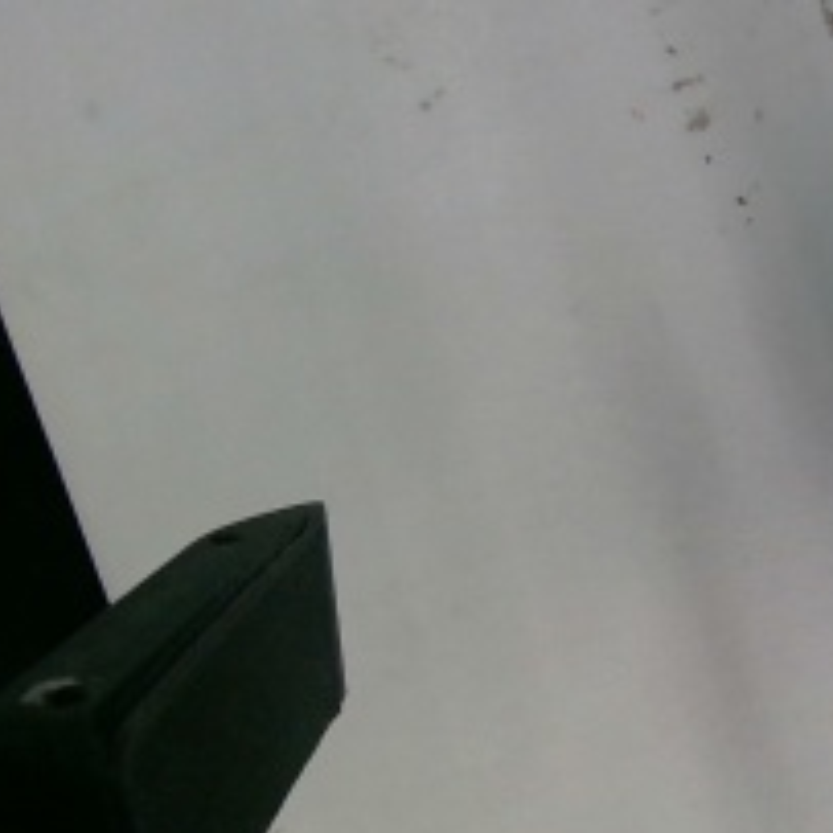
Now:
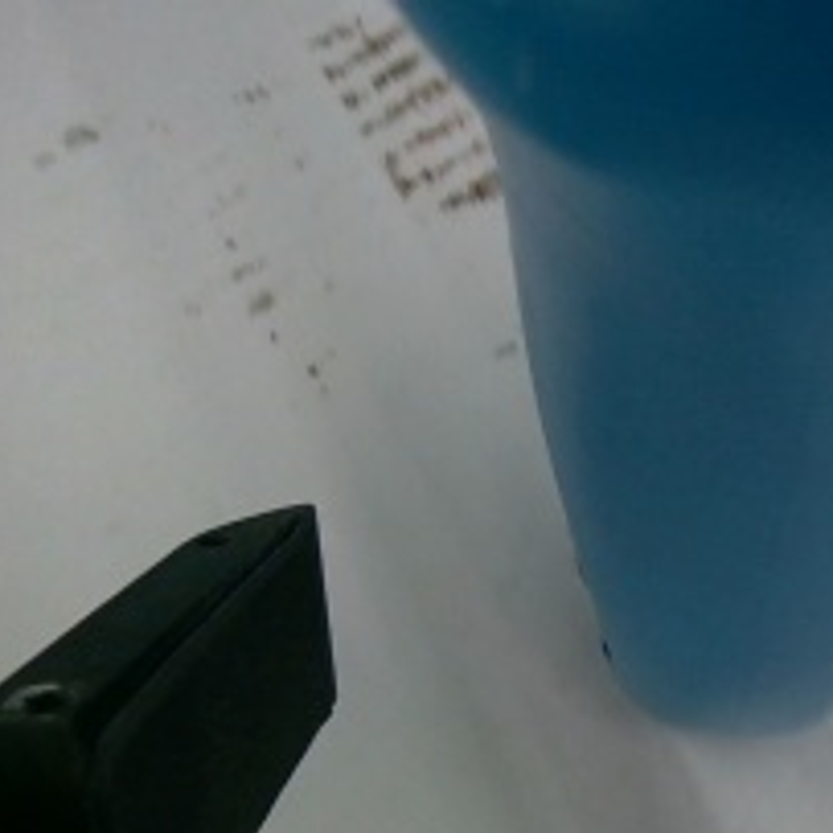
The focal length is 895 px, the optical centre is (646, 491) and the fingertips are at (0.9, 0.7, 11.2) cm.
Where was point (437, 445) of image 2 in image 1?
out of view
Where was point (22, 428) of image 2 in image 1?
[490, 203]
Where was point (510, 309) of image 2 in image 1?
out of view
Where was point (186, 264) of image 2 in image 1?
[631, 64]
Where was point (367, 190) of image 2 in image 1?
[799, 19]
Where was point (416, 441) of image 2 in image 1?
[821, 286]
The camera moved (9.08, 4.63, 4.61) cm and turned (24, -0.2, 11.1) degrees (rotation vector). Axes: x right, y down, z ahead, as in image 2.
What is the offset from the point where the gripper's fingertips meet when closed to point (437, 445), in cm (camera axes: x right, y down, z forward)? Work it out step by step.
Same point in image 1: out of view, so can't triangulate
Depth by eye ≈ 18.2 cm
Right of the camera = (x − centre x) × depth ÷ focal length = (437 − 646) × 18.2 ÷ 895 = -4.3 cm
Down from the camera = (y − centre y) × depth ÷ focal length = (445 − 491) × 18.2 ÷ 895 = -0.9 cm
Offset = (right, down, depth) − fingertips = (-4.3, -0.9, 18.2) − (0.9, 0.7, 11.2) = (-5.2, -1.6, 7.0) cm
Would closing now pinch that exact spot? no
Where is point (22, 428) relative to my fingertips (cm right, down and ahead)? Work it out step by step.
Same point in image 1: (490, 203)
Lens distortion: small
Without the rotation = (490, 203) rotated by (-24, 0.2, -11.1) degrees = (484, 619)
Shift in x = 484 − 22 = 462 px
Pixels from centre = 484 − 646 = -162 px
Depth = (focal length × move right − pixels from centre × move ahead) ÷ shift = (895 × 9.08 − (-162) × 4.61) ÷ 462 = (8126.6 − (-746.82)) ÷ 462 = 8873.42 ÷ 462 = 19.2 cm
Right of the camera = (x − centre x) × depth ÷ focal length = (22 − 646) × 19.2 ÷ 895 = -13.4 cm
Down from the camera = (y − centre y) × depth ÷ focal length = (428 − 491) × 19.2 ÷ 895 = -1.4 cm
Offset = (right, down, depth) − fingertips = (-13.4, -1.4, 19.2) − (0.9, 0.7, 11.2) = (-14.3, -2.1, 8.0) cm
Would closing now pinch that exact spot? no
